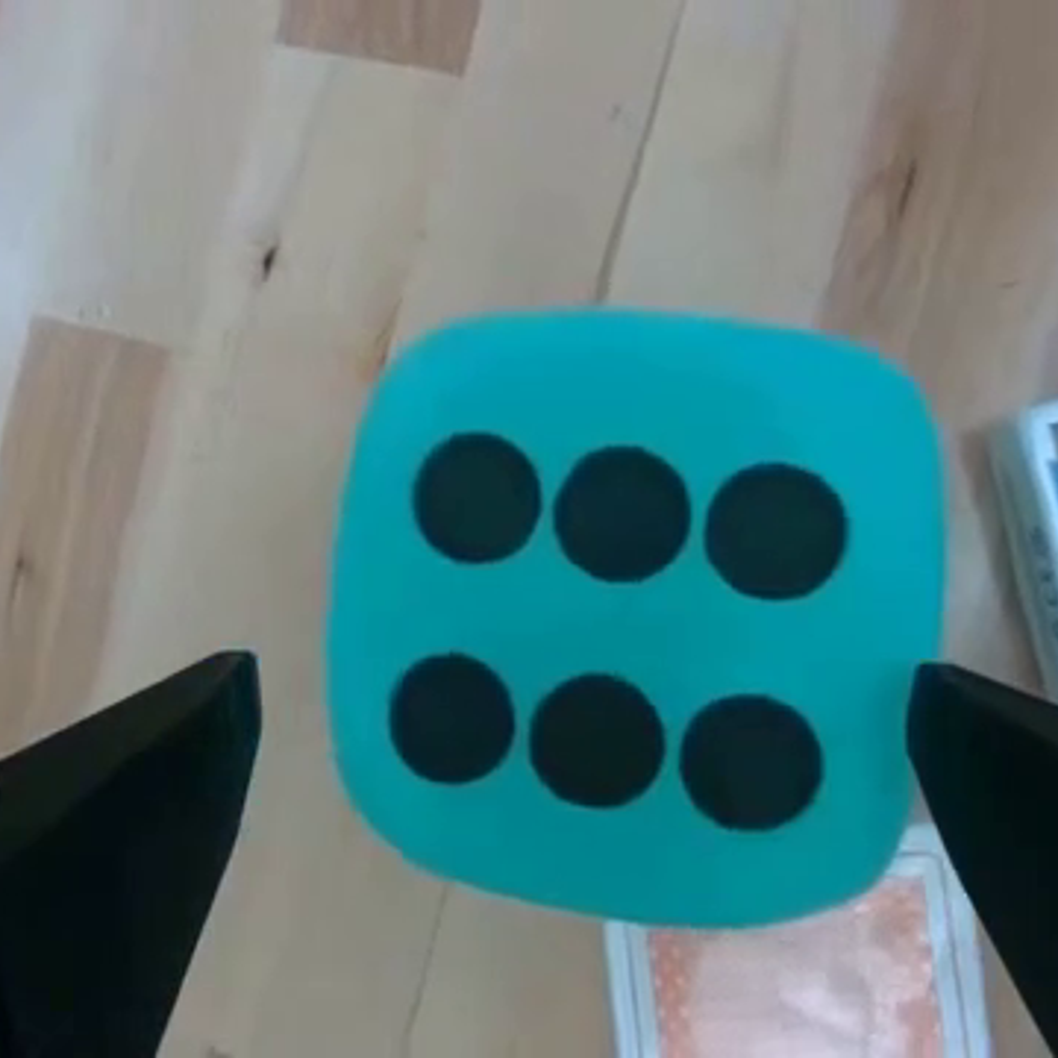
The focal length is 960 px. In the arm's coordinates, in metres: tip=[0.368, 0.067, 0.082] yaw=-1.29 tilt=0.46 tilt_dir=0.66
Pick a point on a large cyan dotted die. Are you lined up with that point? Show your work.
Large cyan dotted die: at (636, 627)
Spot straight below the gripper: (593, 690)
Error right in the picture ≈ 0.005 m
Error up in the picture ≈ 0.007 m
Picture right, in the arm's axes = (cos(yaw), sin(yaw)) = (cos(-1.29), sin(-1.29)) = (0.277, -0.961)
Picture up, in the arm's axes = (-sin(yaw), cos(yaw)) = (0.961, 0.277)
Move = error right × picture right + error up × picture up = 0.005 × (0.277, -0.961) + 0.007 × (0.961, 0.277) = (0.008, -0.003) m
Target = tip + move = (0.368, 0.067) + (0.008, -0.003) = (0.376, 0.064) m
Length of the move = √(0.008² + (-0.003)²) = 0.009 m
Lined up (within 0.02 m)? 0.009 < 0.02, so yes
